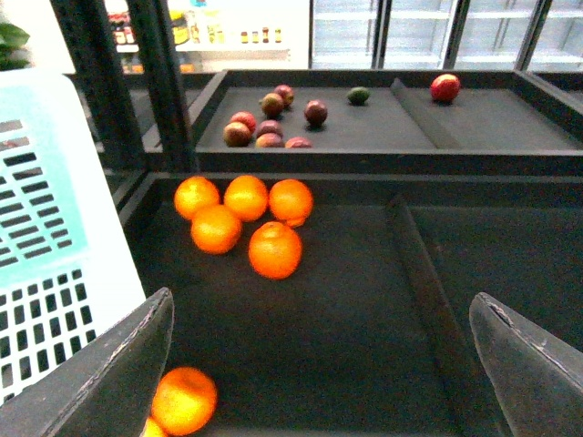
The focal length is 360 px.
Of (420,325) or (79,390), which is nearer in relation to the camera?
(79,390)

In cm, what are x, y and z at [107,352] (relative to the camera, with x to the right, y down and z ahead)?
(-3.7, 2.6, 7.3)

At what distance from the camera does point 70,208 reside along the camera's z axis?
1.207 feet

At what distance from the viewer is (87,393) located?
65mm

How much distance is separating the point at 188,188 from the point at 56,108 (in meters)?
0.411

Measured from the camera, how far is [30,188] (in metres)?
0.340

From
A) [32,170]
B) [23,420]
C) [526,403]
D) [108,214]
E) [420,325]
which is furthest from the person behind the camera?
[420,325]

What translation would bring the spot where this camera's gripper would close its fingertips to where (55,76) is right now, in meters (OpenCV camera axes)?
(-0.195, -0.138, 0.183)

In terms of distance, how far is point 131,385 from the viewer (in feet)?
0.257

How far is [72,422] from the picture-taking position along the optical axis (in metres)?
0.061

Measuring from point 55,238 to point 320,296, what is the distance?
0.386 m

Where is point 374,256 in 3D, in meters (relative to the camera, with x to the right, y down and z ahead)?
(0.156, 0.063, 0.685)

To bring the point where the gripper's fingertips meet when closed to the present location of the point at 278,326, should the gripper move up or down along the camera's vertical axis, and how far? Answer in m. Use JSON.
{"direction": "down", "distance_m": 0.136}

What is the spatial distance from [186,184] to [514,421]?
2.300ft

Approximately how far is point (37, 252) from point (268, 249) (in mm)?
311

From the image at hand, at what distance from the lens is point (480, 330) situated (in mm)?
96

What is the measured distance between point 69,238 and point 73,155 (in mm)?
165

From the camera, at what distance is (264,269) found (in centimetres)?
59.5

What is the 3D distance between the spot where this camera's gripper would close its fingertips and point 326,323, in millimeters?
484

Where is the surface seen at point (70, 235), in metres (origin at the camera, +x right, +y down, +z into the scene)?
(-0.240, 0.014, 0.390)

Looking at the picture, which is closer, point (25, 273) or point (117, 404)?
point (117, 404)

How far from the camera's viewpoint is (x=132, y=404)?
79mm

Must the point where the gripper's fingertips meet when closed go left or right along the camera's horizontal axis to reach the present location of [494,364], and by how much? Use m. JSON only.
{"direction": "right", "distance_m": 0.042}

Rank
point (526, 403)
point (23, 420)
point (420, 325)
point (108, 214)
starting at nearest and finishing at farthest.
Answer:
point (23, 420) < point (526, 403) < point (108, 214) < point (420, 325)

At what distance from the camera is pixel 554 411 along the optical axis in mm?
73

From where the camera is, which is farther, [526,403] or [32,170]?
[32,170]
